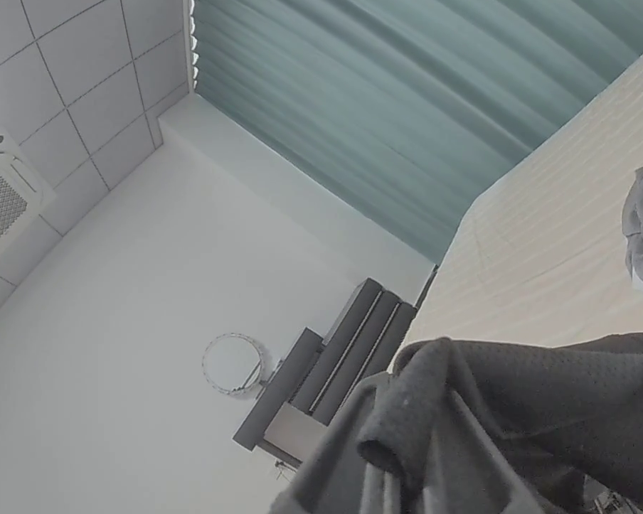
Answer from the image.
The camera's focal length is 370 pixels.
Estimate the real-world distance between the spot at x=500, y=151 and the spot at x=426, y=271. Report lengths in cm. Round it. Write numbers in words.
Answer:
one hundred fifty centimetres
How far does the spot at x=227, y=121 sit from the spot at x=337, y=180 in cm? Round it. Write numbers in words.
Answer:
one hundred twenty-two centimetres
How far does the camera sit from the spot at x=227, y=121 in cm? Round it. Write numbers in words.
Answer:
three hundred thirty-two centimetres
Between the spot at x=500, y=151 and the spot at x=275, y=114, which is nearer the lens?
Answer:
the spot at x=500, y=151
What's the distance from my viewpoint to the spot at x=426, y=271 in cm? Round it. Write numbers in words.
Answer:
three hundred twenty centimetres
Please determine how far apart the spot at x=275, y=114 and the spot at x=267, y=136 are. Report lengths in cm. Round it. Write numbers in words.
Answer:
thirty-four centimetres
